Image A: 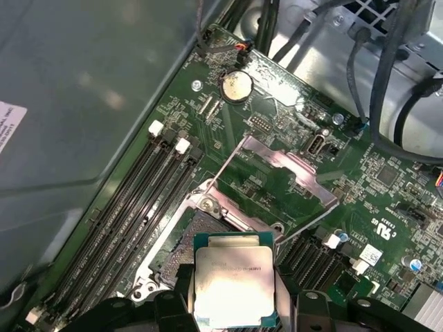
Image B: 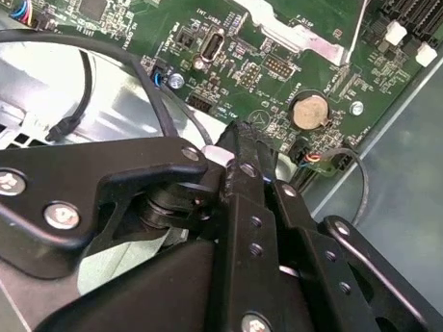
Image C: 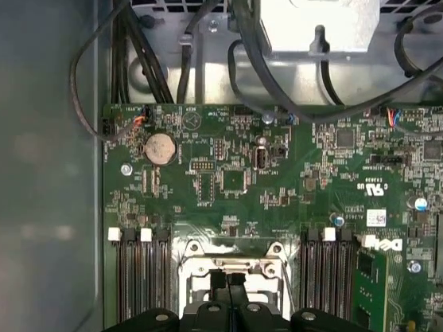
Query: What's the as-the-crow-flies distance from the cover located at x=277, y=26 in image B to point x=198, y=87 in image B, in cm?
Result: Looks like 5.1 centimetres.
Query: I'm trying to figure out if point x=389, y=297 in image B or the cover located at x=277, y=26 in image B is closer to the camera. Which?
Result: That would be point x=389, y=297 in image B.
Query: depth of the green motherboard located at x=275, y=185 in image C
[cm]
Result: Approximately 21.3 centimetres.
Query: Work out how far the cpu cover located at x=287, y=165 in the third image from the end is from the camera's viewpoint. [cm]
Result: The depth is 19.1 centimetres.
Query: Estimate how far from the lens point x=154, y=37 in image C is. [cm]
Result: The camera is 22.6 centimetres from point x=154, y=37 in image C.
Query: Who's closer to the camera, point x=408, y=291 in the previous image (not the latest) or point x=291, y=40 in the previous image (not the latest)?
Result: Point x=408, y=291 in the previous image (not the latest), by the look of it.
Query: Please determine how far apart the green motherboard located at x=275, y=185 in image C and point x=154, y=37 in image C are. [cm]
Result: Approximately 13.6 centimetres.
